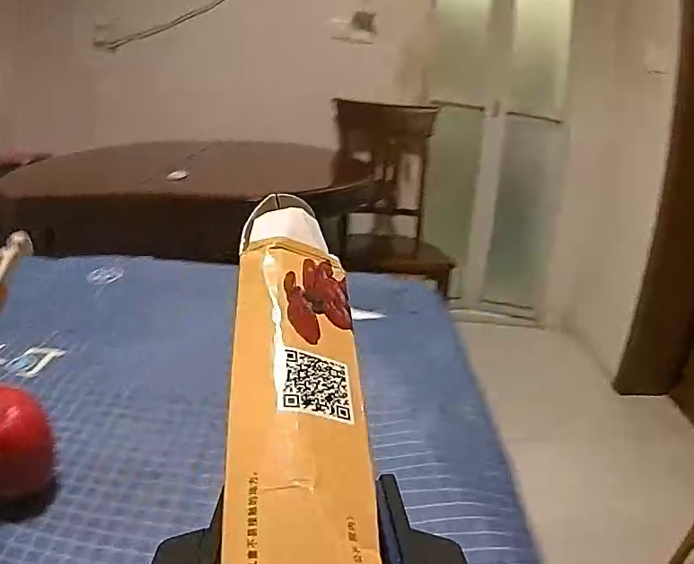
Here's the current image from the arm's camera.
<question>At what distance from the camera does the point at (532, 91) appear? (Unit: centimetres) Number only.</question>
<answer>267.8</answer>
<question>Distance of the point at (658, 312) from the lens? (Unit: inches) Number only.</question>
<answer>85.2</answer>
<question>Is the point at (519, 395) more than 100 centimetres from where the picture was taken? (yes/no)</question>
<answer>yes</answer>
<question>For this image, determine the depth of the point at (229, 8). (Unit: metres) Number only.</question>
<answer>2.437</answer>
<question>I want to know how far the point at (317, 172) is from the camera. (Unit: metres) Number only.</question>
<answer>1.658</answer>
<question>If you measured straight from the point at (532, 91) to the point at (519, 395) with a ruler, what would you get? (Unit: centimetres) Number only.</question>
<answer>158.3</answer>
